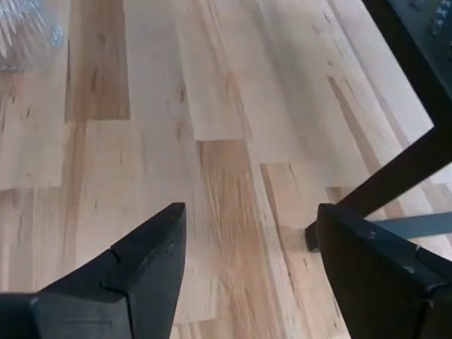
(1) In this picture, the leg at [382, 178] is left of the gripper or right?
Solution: Right
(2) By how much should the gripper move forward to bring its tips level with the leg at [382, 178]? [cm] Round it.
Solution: 5 centimeters
